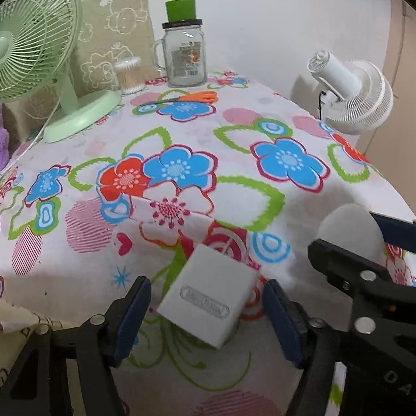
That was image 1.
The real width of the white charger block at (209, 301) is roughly 37mm.
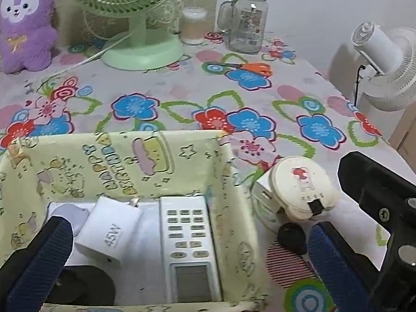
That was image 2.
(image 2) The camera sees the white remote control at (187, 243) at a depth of 233mm.
